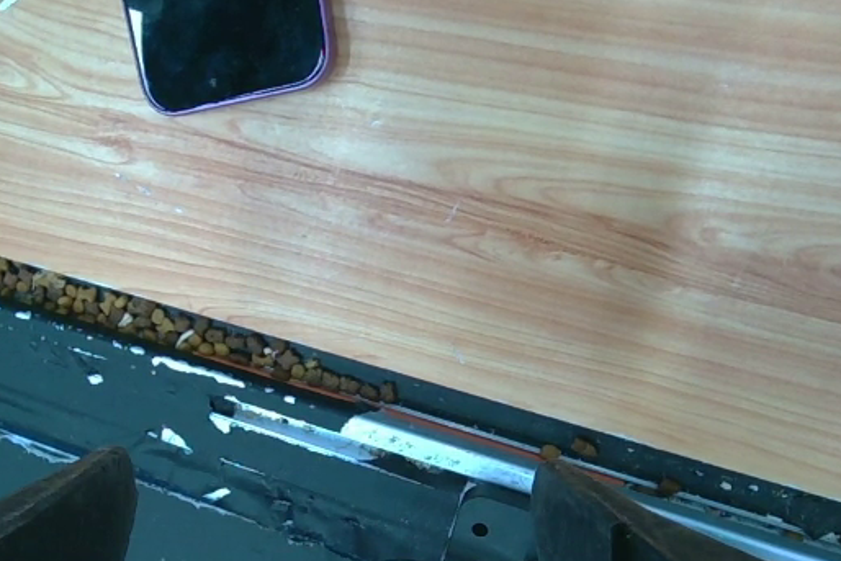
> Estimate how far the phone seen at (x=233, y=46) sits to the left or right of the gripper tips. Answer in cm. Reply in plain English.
With respect to the gripper tips, the lateral displacement of the phone seen at (x=233, y=46) is 3.6 cm to the left.
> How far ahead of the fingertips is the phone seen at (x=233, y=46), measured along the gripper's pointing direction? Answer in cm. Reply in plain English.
The approach depth from the fingertips to the phone seen at (x=233, y=46) is about 14.9 cm.
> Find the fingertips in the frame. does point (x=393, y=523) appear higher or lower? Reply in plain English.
Point (x=393, y=523) is lower in the frame.
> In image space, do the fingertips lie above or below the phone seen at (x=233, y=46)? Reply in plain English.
In the camera image, the fingertips are below the phone seen at (x=233, y=46).
